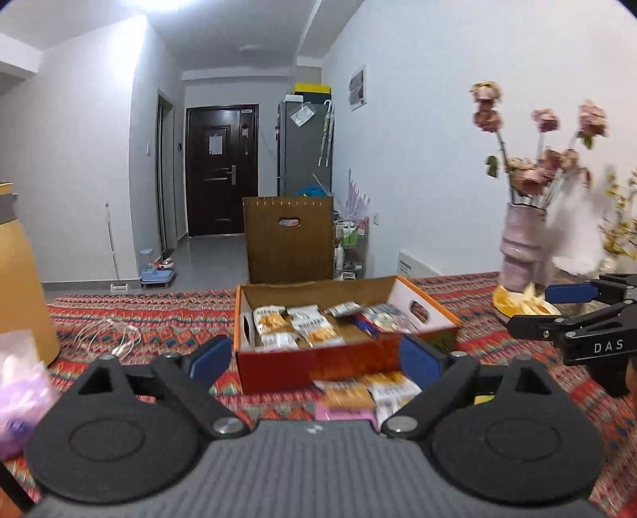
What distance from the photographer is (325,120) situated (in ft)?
9.43

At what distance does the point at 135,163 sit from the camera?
2.35 m

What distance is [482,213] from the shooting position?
3.298 feet

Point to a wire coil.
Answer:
(108,335)

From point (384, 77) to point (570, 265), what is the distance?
1.68 m

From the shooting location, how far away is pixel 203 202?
4495 mm

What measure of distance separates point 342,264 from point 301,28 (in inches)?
106.28

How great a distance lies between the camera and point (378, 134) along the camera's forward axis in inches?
74.01

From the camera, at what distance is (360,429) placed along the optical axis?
0.06 m

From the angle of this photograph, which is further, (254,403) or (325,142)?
(325,142)

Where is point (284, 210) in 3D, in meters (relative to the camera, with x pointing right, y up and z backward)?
(-0.138, 0.235, -1.267)

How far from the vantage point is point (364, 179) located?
7.249ft

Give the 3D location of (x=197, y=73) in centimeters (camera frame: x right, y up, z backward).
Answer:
(-183.2, 294.7, -360.1)

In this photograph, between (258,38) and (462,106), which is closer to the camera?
(462,106)

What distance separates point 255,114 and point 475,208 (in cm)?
420.9

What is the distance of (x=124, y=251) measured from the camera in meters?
2.39

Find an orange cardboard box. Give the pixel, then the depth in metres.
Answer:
(319, 365), 0.366 metres

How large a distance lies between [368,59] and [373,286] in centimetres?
204.7

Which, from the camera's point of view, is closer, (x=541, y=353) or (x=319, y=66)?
(x=541, y=353)
